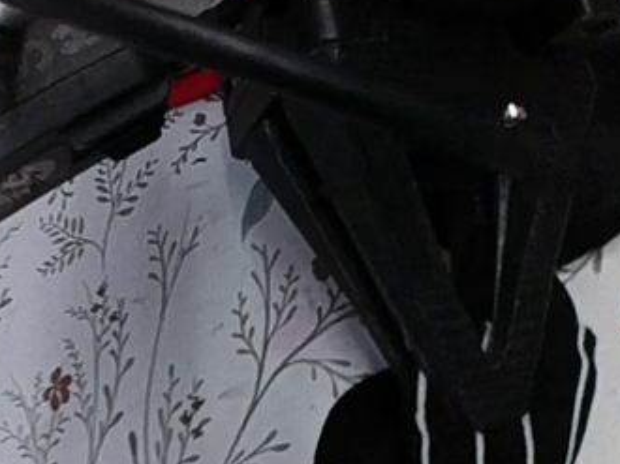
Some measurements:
Is pixel (258, 104) more remote from the camera than pixel (177, 273)?
(1) Yes
(2) No
2
Determine whether pixel (555, 200) or pixel (213, 380) is closer to the camera.
(1) pixel (213, 380)
(2) pixel (555, 200)
2
What's the distance from my viewpoint to pixel (573, 316)?
(1) 3.4 cm
(2) 6.8 cm
(3) 14.0 cm
(4) 1.6 cm
3
Camera-to-pixel (496, 429) range?
(1) 12.5 cm
(2) 5.8 cm
1
What depth does the camera see pixel (134, 324) at?
(1) 20.1 cm
(2) 13.8 cm
1
